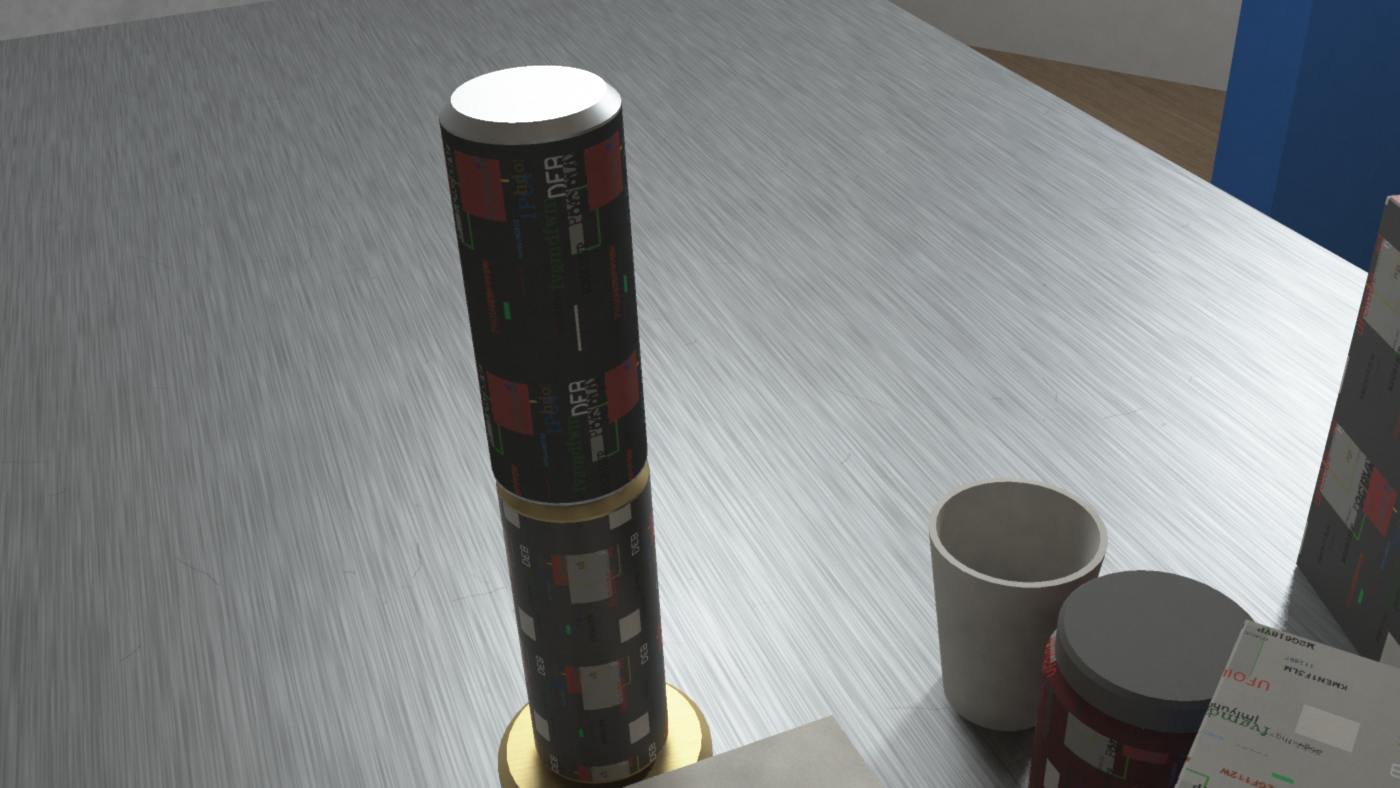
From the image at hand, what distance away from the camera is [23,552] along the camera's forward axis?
72.2cm

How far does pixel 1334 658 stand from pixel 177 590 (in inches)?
21.46

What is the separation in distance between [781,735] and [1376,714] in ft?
0.77

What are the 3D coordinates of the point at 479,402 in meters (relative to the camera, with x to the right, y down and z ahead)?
(-0.131, 0.005, 0.825)

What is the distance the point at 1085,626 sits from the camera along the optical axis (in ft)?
1.63

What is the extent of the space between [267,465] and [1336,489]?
1.808 ft

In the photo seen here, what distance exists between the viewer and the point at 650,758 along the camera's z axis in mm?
531

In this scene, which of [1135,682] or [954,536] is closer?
[1135,682]

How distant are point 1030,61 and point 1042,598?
3194 millimetres

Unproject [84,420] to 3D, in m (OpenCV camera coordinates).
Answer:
(-0.366, 0.016, 0.826)

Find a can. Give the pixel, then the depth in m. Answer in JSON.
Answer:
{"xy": [590, 631], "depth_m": 0.484}

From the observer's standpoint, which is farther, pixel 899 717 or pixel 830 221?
pixel 830 221

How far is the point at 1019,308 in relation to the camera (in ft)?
2.93

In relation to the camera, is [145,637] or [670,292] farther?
[670,292]

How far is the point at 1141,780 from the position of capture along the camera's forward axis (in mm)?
482

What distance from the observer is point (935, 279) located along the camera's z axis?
930mm

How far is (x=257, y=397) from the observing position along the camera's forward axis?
2.755ft

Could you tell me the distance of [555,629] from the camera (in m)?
0.48

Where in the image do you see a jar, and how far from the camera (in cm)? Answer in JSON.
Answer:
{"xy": [1130, 680], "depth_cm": 47.4}
